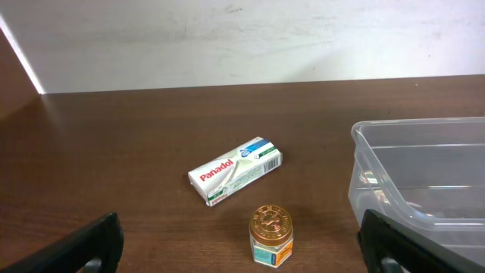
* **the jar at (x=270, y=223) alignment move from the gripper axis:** 25 mm right, 97 mm down
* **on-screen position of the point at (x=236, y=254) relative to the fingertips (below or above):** below
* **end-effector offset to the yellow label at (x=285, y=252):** 40 mm right, 129 mm down, 90 mm forward
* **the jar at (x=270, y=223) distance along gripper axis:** 96 mm
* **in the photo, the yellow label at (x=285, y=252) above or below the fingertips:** below
